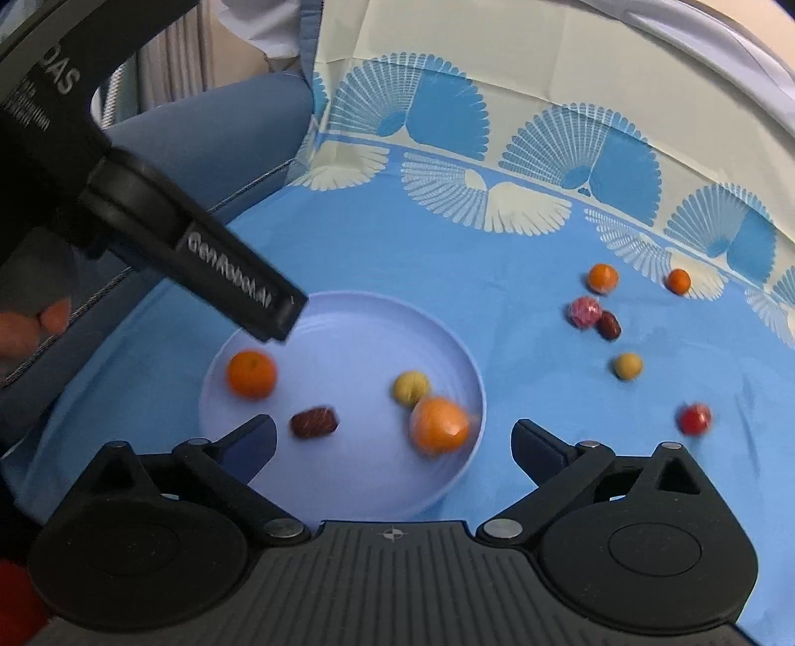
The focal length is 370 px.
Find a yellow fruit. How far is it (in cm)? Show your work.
Position in the image: (411, 388)
Edge pixels: (395, 400), (425, 375)
Size in pixels = sqrt((425 - 395)^2 + (400 - 375)^2) = 39 px
True size ≈ 2.8 cm
Depth = focal length * true size / size in pixels = 370 * 2.8 / 39 = 26.6 cm
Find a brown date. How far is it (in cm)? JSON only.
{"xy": [314, 422], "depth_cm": 23.6}
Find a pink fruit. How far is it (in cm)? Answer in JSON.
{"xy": [584, 312], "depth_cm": 33.2}
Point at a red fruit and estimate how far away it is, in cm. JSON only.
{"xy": [694, 419], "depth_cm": 24.4}
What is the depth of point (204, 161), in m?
0.358
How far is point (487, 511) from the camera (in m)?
0.213
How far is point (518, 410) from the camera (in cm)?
27.2
